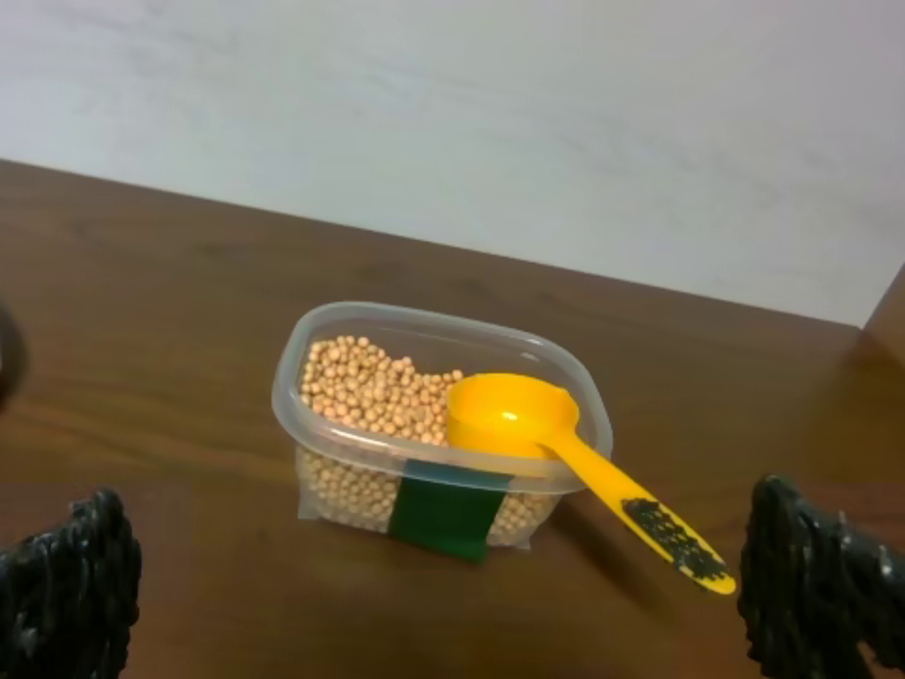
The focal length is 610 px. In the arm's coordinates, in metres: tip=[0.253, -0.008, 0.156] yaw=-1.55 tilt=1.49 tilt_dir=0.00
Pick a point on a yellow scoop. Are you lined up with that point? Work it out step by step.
Yellow scoop: at (515, 415)
Where the gripper would land if lowered vertically: below the image
Offset right in the image ≈ 0.059 m
Offset up in the image ≈ 0.169 m
Image right, in the arm's axes = (cos(yaw), sin(yaw)) = (cos(-1.55), sin(-1.55)) = (0.021, -1.000)
Image up, in the arm's axes = (-sin(yaw), cos(yaw)) = (1.000, 0.021)
Move = offset right · image right + offset up · image up = 0.059 · (0.021, -1.000) + 0.169 · (1.000, 0.021) = (0.170, -0.055) m
Target = tip + move = (0.253, -0.008) + (0.170, -0.055) = (0.423, -0.063) m
Length of the move = √(0.170² + (-0.055)²) = 0.179 m
Lined up (within 0.02 m)? 0.179 ≥ 0.02, so no
